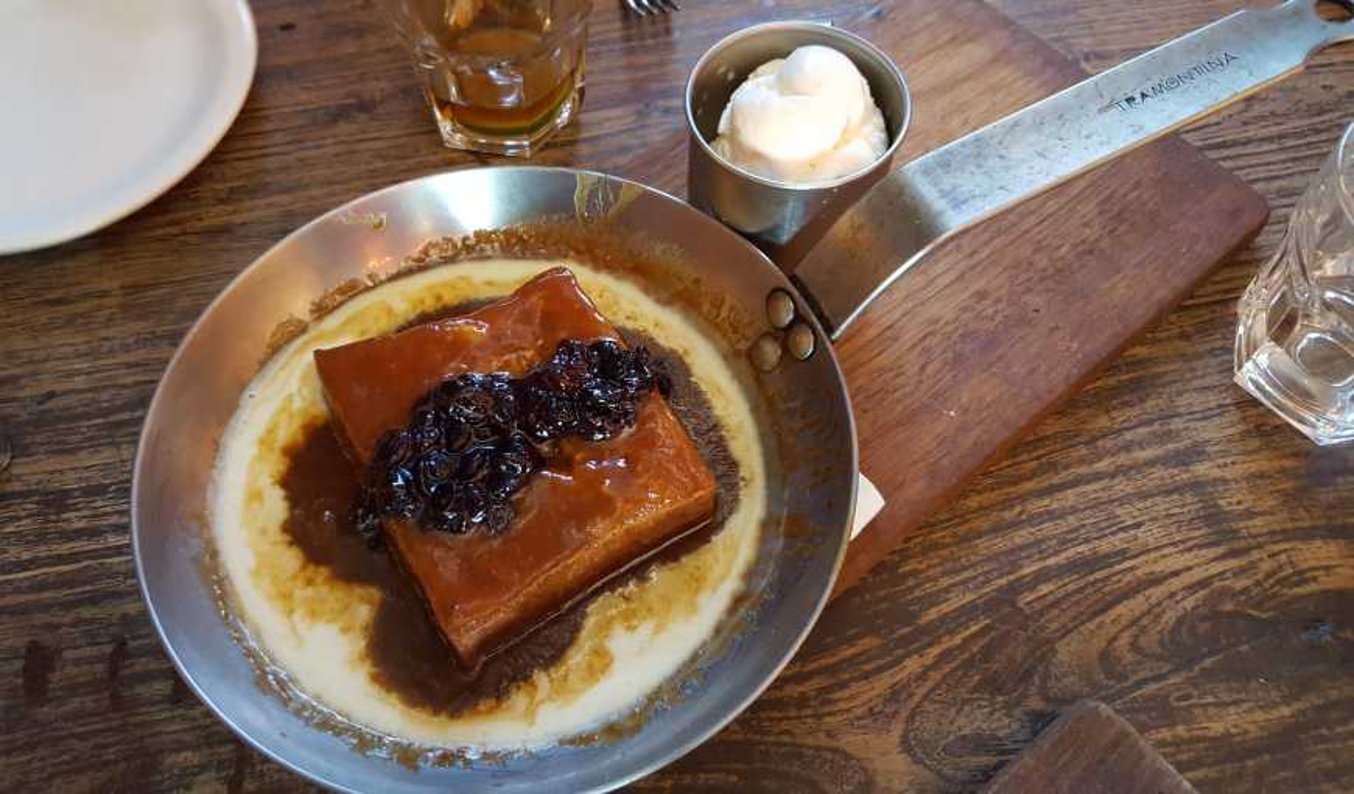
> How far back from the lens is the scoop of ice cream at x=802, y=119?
Roughly 33.7 centimeters.
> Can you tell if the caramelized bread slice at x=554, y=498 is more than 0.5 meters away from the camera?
no
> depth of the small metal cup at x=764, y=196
About 33.9 centimeters from the camera.
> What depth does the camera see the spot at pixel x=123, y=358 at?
About 35.9 centimeters.
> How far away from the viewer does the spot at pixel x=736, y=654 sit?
It's 30.3 centimeters away.
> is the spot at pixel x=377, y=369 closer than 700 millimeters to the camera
yes
